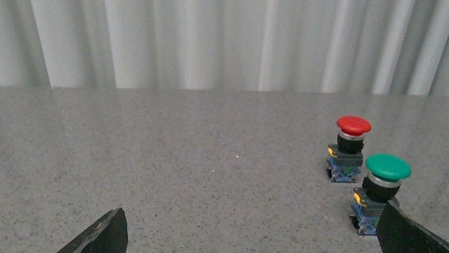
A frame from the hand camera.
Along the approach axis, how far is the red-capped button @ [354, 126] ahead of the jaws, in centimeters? 24
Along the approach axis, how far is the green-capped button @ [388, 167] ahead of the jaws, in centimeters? 15
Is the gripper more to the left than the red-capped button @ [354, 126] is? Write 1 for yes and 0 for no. 1
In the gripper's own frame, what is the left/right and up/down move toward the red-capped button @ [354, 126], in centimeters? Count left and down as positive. [-14, 8]
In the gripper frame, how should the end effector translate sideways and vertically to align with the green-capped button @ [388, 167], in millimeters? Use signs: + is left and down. [-140, 78]
